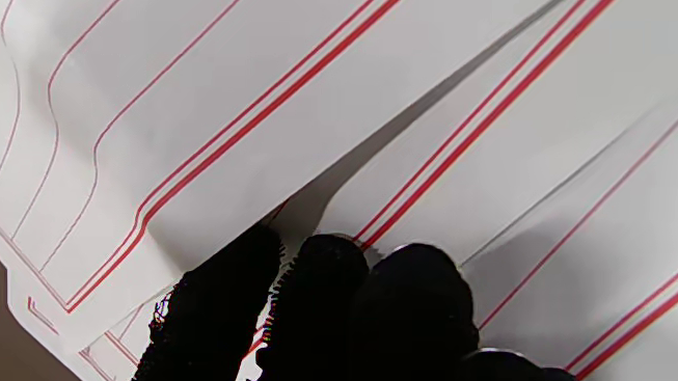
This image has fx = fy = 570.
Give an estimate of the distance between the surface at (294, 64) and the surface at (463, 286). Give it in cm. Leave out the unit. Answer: 5.2
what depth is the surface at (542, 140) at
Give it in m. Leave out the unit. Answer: 0.106
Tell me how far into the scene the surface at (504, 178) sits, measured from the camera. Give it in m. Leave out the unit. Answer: 0.110
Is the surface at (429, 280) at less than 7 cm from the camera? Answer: No.
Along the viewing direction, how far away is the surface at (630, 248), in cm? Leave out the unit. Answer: 10.6
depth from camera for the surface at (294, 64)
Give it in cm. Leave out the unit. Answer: 11.5
